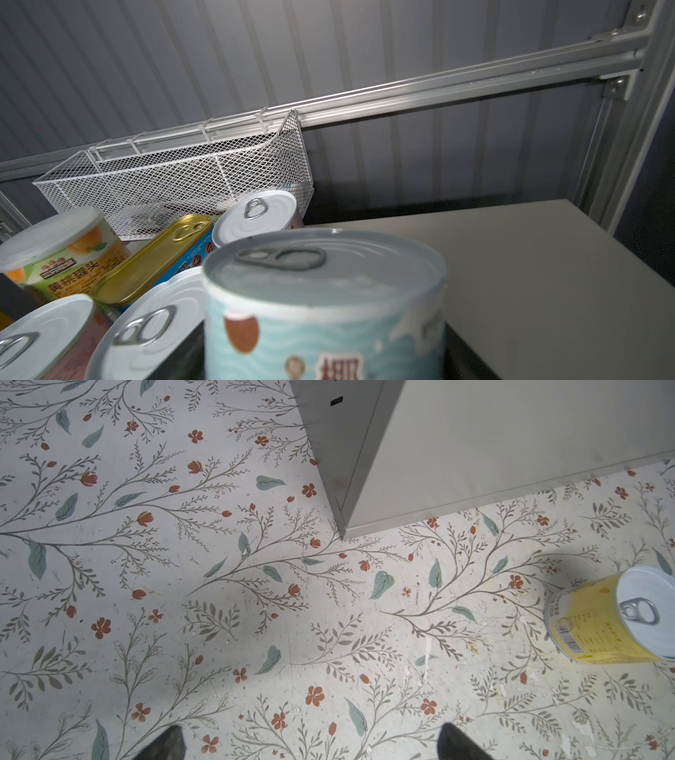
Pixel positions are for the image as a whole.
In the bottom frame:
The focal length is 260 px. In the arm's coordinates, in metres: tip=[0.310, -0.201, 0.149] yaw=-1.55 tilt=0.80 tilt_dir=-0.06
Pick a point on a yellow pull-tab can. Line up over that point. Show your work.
Yellow pull-tab can: pixel (596, 625)
Where the gripper would land: (294, 710)
Error right in the picture ≈ 0.260 m
Error up in the picture ≈ 0.063 m
Picture right, in the arm's axes = (cos(yaw), sin(yaw)) = (cos(-1.55), sin(-1.55)) = (0.021, -1.000)
Picture up, in the arm's axes = (-sin(yaw), cos(yaw)) = (1.000, 0.021)
Move = error right × picture right + error up × picture up = 0.260 × (0.021, -1.000) + 0.063 × (1.000, 0.021) = (0.068, -0.259) m
Target = tip + move = (0.310, -0.201) + (0.068, -0.259) = (0.378, -0.460) m
Distance to move = √(0.068² + (-0.259)²) = 0.268 m
Lined up before the move (within 0.02 m)? 0.268 ≥ 0.02, so no
